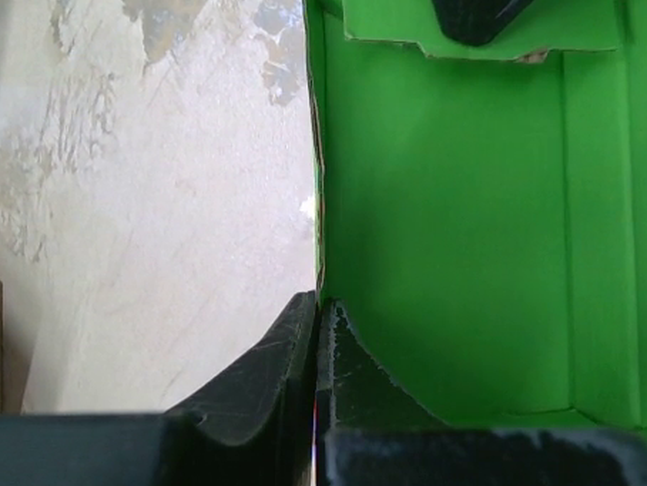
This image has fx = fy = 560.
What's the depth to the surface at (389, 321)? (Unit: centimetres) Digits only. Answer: 15.9
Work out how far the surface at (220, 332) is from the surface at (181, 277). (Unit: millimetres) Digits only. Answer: 37
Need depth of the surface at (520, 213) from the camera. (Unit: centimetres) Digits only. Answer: 16.4
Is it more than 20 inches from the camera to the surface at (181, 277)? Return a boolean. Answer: false
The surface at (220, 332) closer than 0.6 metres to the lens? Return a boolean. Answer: true
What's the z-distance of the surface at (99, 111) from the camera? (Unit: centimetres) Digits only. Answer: 31.2
